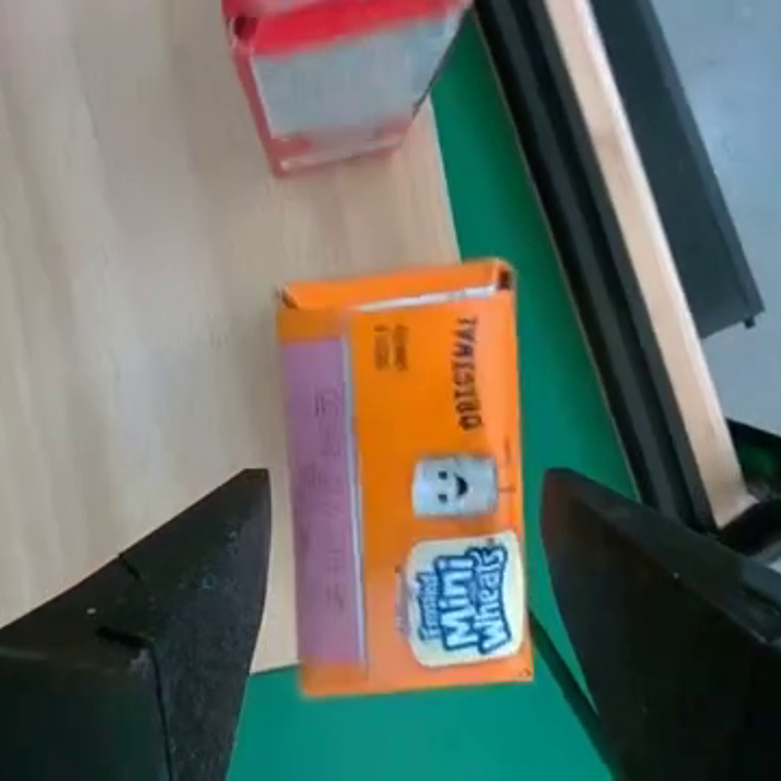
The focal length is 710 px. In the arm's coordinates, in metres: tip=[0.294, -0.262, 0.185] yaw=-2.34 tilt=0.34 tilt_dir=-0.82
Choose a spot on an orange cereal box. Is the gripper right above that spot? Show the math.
Orange cereal box: at (406, 476)
Going straight down, the gripper lands at: (422, 502)
Gap right in the image ≈ -0.003 m
Gap up in the image ≈ 0.004 m
Image right, in the arm's axes = (cos(yaw), sin(yaw)) = (cos(-2.34), sin(-2.34)) = (-0.696, -0.718)
Image up, in the arm's axes = (-sin(yaw), cos(yaw)) = (0.718, -0.696)
Move = gap right × image right + gap up × image up = -0.003 × (-0.696, -0.718) + 0.004 × (0.718, -0.696) = (0.005, -0.001) m
New position = tip + move = (0.294, -0.262) + (0.005, -0.001) = (0.299, -0.263) m
Length of the move = √(0.005² + (-0.001)²) = 0.005 m
Lined up (within 0.02 m)? 0.005 < 0.02, so yes
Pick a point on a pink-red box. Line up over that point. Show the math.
Pink-red box: at (333, 79)
Going straight down, the gripper lands at: (422, 502)
Gap right in the image ≈ -0.015 m
Gap up in the image ≈ 0.076 m
Image right, in the arm's axes = (cos(yaw), sin(yaw)) = (cos(-2.34), sin(-2.34)) = (-0.696, -0.718)
Image up, in the arm's axes = (-sin(yaw), cos(yaw)) = (0.718, -0.696)
Move = gap right × image right + gap up × image up = -0.015 × (-0.696, -0.718) + 0.076 × (0.718, -0.696) = (0.065, -0.042) m
New position = tip + move = (0.294, -0.262) + (0.065, -0.042) = (0.359, -0.304) m
Length of the move = √(0.065² + (-0.042)²) = 0.077 m
Lined up before moving (within 0.02 m)? 0.077 ≥ 0.02, so no
